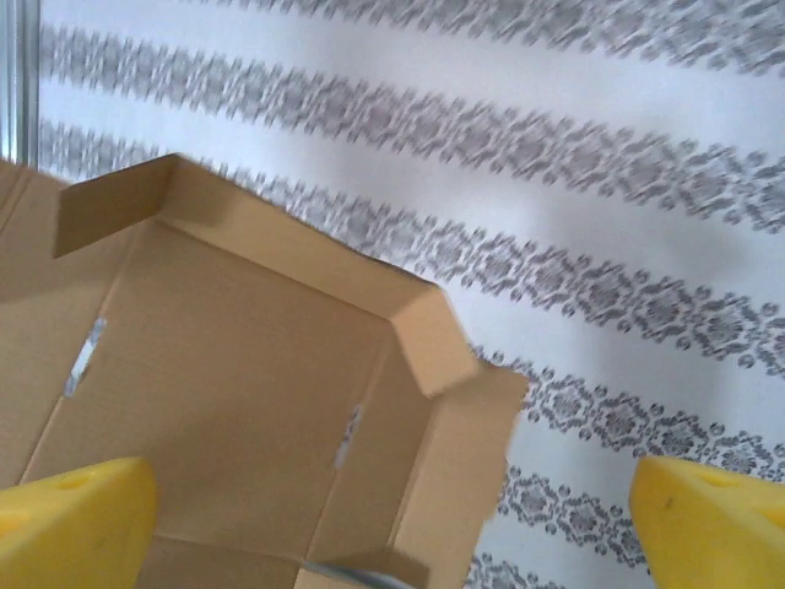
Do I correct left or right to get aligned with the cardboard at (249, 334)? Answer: Left.
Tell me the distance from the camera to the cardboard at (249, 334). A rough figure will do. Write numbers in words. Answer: Two hundred sixty-six millimetres.
